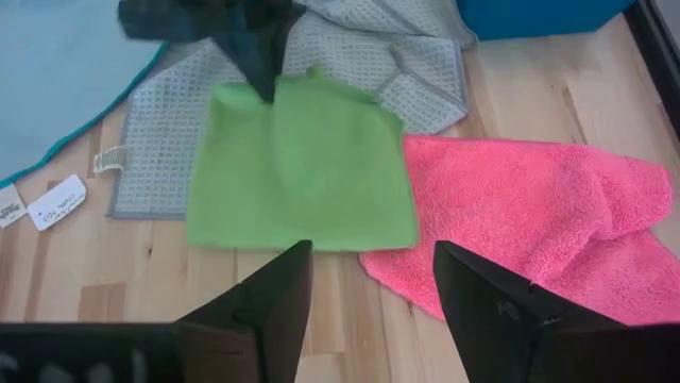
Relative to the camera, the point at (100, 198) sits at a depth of 31.8 cm.
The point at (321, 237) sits 28.7 cm from the camera.
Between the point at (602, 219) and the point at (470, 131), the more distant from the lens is the point at (470, 131).
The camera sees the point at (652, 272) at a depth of 30.0 cm.
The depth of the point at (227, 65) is 36.0 cm.
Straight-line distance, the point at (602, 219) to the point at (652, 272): 7.0 cm.
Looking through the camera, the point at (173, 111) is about 34.3 cm away.
